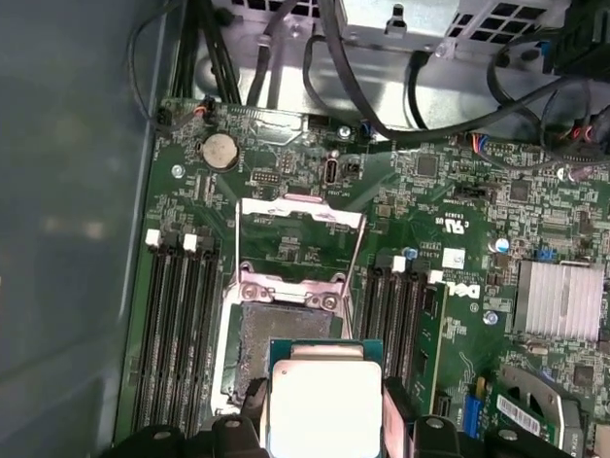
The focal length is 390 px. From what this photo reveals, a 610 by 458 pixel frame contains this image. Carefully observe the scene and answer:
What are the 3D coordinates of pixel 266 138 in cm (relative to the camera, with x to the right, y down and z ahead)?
(-2.3, -5.4, 23.1)

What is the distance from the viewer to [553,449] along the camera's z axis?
9.7cm

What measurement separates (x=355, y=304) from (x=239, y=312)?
0.068m

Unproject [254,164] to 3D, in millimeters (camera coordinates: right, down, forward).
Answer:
(-30, -38, 230)

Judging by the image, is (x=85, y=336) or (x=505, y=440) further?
(x=85, y=336)

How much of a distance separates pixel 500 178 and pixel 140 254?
0.725 ft

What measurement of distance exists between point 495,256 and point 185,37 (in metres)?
0.238

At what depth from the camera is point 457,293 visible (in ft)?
0.757

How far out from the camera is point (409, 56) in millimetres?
250

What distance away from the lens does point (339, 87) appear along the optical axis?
0.815 feet

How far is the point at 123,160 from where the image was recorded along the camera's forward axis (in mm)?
199

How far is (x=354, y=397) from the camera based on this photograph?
5.80 inches

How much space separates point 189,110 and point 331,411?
182mm

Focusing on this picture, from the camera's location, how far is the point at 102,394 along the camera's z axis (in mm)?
208

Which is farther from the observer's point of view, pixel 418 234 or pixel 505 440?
pixel 418 234

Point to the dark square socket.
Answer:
[275,336]

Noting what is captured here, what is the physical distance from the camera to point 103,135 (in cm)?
17.5

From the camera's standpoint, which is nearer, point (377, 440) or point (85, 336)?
point (377, 440)

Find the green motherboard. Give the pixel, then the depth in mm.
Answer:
[459, 190], 233 mm
